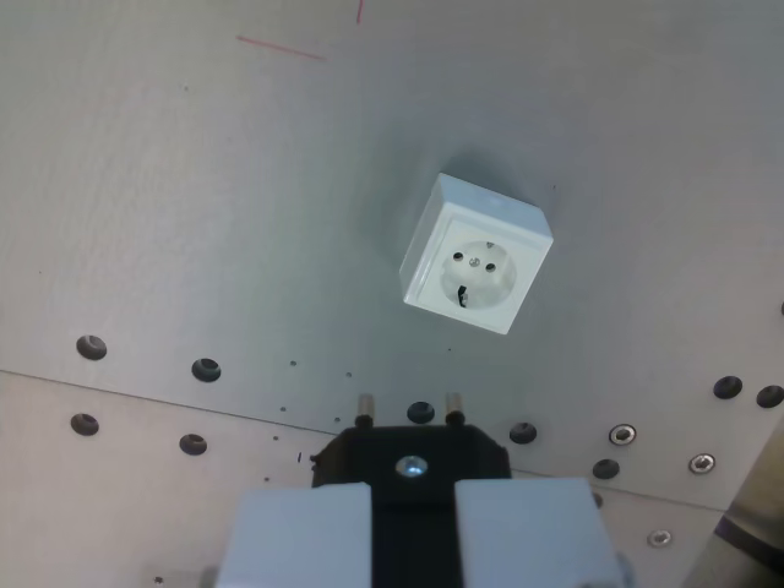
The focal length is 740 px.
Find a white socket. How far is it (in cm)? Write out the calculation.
Pixel: (480, 244)
Edge pixels: (453, 317), (498, 194)
Apparent span = √((498 − 453)² + (317 − 194)²) = 131 px
True span ≈ 7.2 cm
Depth = focal length × true span ÷ apparent span = 740 × 7.2 ÷ 131 = 40.7 cm
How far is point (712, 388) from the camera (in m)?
0.479
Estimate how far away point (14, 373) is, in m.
0.471
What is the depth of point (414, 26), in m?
0.378
